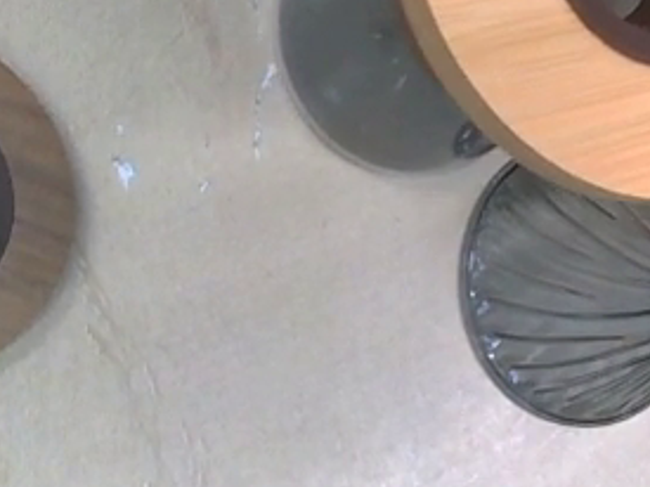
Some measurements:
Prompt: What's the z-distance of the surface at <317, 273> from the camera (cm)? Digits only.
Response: 34.4

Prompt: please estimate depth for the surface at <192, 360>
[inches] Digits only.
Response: 13.0

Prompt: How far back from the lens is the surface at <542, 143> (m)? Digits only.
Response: 0.209

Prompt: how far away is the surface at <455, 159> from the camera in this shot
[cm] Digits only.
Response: 36.1

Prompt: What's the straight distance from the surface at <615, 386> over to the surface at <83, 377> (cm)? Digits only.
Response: 18.5

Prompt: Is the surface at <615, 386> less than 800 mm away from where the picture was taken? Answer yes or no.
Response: Yes.

